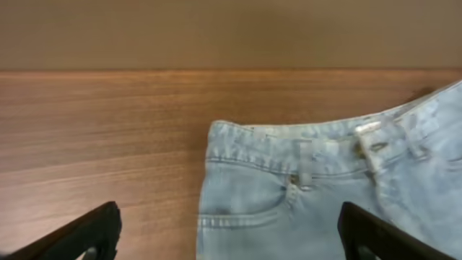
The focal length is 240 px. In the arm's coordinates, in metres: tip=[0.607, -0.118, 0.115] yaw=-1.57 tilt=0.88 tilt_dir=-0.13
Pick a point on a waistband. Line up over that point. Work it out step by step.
Waistband: at (281, 149)
Going straight down, the gripper lands at: (208, 223)
Error right in the image ≈ 0.073 m
Error up in the image ≈ 0.075 m
Image right, in the arm's axes = (cos(yaw), sin(yaw)) = (cos(-1.57), sin(-1.57)) = (0.001, -1.000)
Image up, in the arm's axes = (-sin(yaw), cos(yaw)) = (1.000, 0.001)
Move = error right * image right + error up * image up = 0.073 * (0.001, -1.000) + 0.075 * (1.000, 0.001) = (0.075, -0.073) m
New position = tip + move = (0.607, -0.118) + (0.075, -0.073) = (0.682, -0.191) m
Distance to move = sqrt(0.075^2 + (-0.073)^2) = 0.105 m
Lined up already (within 0.02 m)? 0.105 >= 0.02, so no
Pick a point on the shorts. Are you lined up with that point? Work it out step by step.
Shorts: at (377, 161)
Going straight down, the gripper lands at: (208, 223)
Error right in the image ≈ 0.186 m
Error up in the image ≈ 0.068 m
Image right, in the arm's axes = (cos(yaw), sin(yaw)) = (cos(-1.57), sin(-1.57)) = (0.001, -1.000)
Image up, in the arm's axes = (-sin(yaw), cos(yaw)) = (1.000, 0.001)
Move = error right * image right + error up * image up = 0.186 * (0.001, -1.000) + 0.068 * (1.000, 0.001) = (0.068, -0.186) m
New position = tip + move = (0.607, -0.118) + (0.068, -0.186) = (0.675, -0.304) m
Distance to move = sqrt(0.068^2 + (-0.186)^2) = 0.198 m
Lined up (within 0.02 m)? 0.198 >= 0.02, so no
